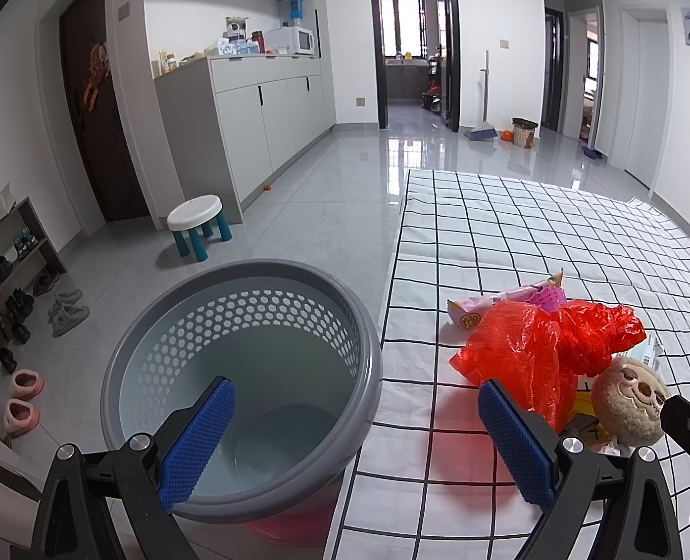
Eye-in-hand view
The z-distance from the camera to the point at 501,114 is 245.9 cm.
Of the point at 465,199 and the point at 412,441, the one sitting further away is the point at 465,199.
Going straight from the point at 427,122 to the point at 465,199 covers 333.3 cm.
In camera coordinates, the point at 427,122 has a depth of 318.5 cm.
